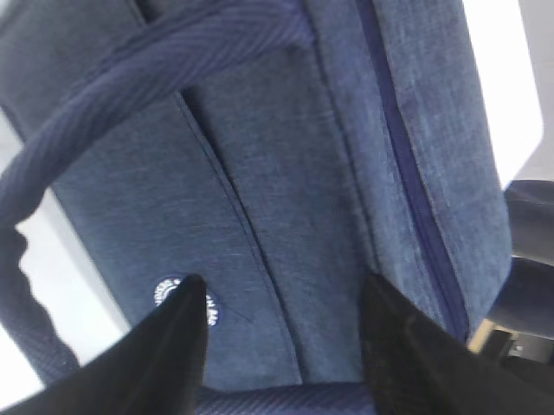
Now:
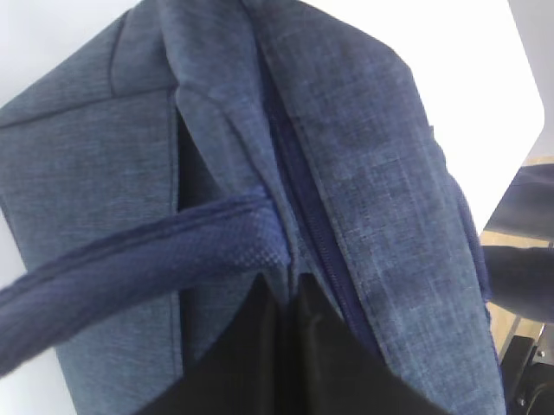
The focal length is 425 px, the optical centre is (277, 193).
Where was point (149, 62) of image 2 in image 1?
out of view
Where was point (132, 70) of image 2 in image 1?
out of view
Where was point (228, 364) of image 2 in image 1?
on the gripper
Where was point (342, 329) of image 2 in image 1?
on the gripper
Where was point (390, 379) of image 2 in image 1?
on the gripper
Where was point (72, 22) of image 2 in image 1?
out of view
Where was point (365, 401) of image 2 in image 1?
on the gripper
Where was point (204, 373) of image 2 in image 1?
on the gripper
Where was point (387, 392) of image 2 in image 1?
on the gripper
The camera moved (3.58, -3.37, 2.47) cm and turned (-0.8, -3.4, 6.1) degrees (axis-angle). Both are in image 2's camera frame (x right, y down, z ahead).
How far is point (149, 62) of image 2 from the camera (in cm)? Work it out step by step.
Same point in image 1: out of view, so can't triangulate
Depth by eye: about 12.1 cm
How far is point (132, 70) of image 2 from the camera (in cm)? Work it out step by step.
Same point in image 1: out of view, so can't triangulate
Depth by eye: about 12.2 cm
